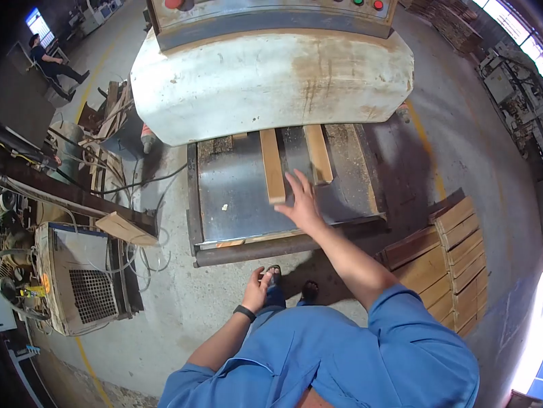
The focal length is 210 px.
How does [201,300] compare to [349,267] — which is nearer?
[349,267]

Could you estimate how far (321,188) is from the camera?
68.9cm

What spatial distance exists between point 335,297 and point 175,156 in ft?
5.587

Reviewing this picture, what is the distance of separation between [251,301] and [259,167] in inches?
16.94

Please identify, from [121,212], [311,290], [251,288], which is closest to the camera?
[251,288]

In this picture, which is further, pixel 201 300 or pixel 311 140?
pixel 201 300

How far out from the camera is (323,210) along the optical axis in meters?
0.673

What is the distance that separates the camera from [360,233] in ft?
2.948

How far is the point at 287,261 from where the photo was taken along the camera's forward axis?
143.1 cm

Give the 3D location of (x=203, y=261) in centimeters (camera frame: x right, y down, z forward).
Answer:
(-22.8, 18.9, 65.4)

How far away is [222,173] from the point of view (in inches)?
27.72

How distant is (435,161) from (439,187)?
0.283 metres

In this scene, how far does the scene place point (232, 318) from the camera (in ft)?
1.521

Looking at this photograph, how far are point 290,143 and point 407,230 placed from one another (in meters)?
1.460

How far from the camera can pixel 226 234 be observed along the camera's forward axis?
0.664 metres

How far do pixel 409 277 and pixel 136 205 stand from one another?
220.8 centimetres

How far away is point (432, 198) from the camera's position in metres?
1.588

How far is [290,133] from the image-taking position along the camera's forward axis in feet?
2.435

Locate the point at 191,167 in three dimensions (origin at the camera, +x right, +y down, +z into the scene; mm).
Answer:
(-284, -130, 700)

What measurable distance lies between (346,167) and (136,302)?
71.59 inches

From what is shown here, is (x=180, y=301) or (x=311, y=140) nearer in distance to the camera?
(x=311, y=140)

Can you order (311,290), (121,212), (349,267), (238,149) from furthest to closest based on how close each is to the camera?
(311,290) > (121,212) > (238,149) > (349,267)

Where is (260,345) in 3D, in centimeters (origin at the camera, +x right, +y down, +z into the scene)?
(-2.1, 22.8, 28.4)
